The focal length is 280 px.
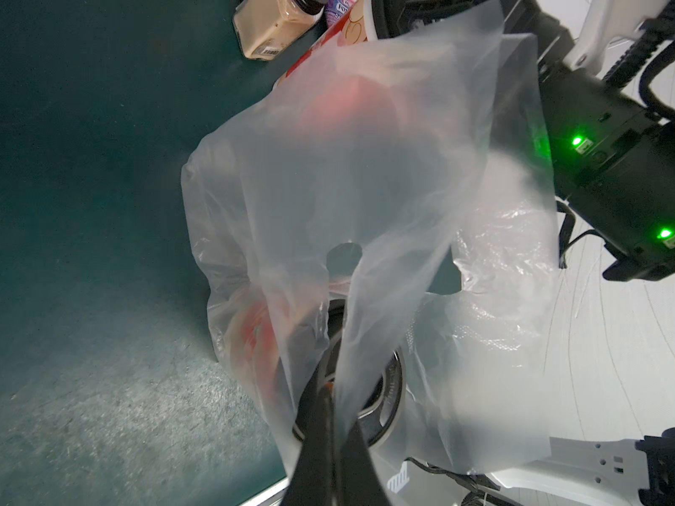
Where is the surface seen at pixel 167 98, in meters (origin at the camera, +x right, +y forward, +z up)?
(-0.155, 0.252, 0.132)

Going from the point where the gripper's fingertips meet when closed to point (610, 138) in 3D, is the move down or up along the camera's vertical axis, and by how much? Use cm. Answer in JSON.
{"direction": "up", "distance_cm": 10.2}

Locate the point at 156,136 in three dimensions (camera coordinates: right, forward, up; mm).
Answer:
(-160, 245, 96)

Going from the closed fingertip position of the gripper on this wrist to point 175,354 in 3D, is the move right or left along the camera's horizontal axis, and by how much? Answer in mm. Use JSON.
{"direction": "left", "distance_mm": 145}

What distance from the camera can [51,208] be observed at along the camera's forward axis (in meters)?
0.197

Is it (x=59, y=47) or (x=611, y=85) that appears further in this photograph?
(x=59, y=47)

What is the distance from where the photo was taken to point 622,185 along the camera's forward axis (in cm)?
13.8

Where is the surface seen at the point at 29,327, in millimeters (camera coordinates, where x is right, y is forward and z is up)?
(-210, 190, -48)

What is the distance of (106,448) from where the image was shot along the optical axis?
0.219 meters

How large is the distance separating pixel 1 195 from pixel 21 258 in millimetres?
40

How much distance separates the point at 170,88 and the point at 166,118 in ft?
0.091

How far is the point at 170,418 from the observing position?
0.252m

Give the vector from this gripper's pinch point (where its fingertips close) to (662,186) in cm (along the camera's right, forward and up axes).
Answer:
(15.0, 3.5, 7.7)

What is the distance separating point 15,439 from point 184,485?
0.438 feet

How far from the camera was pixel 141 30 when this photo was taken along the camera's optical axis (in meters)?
0.237

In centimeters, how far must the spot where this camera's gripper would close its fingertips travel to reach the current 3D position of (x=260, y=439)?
27.6

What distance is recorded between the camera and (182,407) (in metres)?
0.260

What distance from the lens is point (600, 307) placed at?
600 mm

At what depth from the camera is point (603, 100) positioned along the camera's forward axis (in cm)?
14.8

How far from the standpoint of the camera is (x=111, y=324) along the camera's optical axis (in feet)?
0.729

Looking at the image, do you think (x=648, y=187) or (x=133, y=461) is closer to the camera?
(x=648, y=187)

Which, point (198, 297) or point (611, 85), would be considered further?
point (198, 297)

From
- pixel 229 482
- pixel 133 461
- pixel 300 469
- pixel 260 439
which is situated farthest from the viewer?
pixel 260 439

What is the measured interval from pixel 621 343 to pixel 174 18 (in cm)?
87.1

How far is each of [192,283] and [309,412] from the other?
21.8cm

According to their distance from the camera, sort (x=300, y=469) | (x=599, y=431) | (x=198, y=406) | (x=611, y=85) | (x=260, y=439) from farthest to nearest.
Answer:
(x=599, y=431)
(x=260, y=439)
(x=198, y=406)
(x=611, y=85)
(x=300, y=469)

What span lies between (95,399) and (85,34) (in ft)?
0.864
